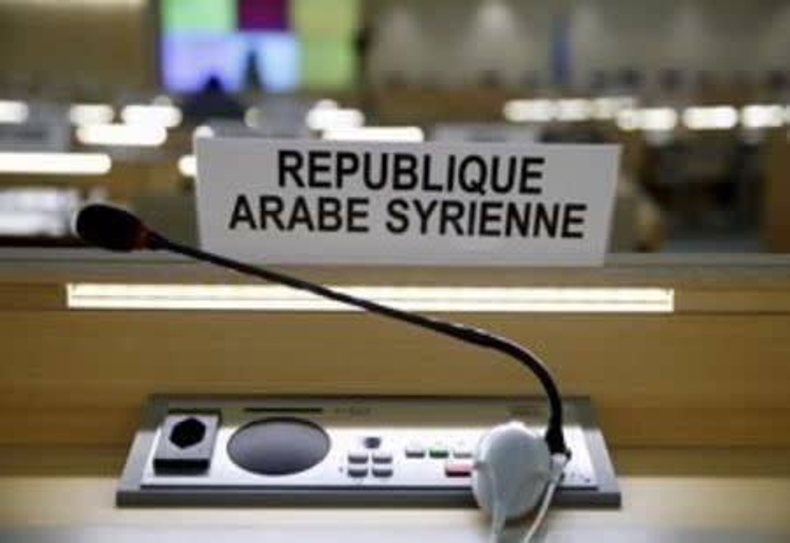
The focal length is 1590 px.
Prompt: distance from camera to the fluorescent light strip at (383,294)? Answer in centimeters. Answer in a sentence.
Response: From where the picture was taken, the fluorescent light strip at (383,294) is about 117.7 cm away.

Prompt: From the camera, how far is the white name plate sign? Answer in centimeters. Answer in a sentence.
Response: The white name plate sign appears at a camera distance of 115.0 cm.

Prompt: Check: the spot at (269,456) nearer than 50 cm to camera?
Response: No

Prompt: Along the viewing direction, how far away is the microphone base? Answer in centimeters. Answer in a sentence.
Response: Looking through the camera, the microphone base is about 112.0 cm away.

Prompt: For this image, determine the depth of the gooseneck microphone. Answer in centimeters. Answer in a sentence.
Response: The camera is separated from the gooseneck microphone by 106.6 cm.

